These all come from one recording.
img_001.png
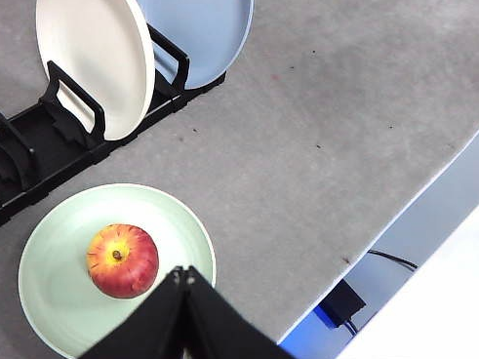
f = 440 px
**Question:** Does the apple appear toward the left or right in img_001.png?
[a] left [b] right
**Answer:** a

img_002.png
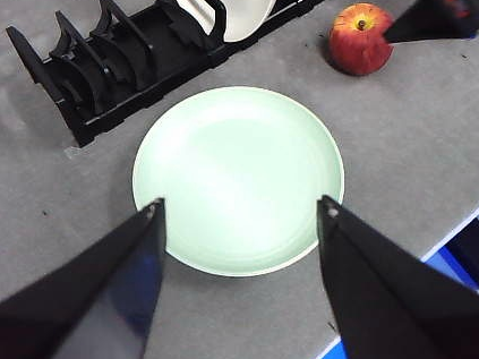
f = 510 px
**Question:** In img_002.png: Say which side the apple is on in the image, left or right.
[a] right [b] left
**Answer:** a

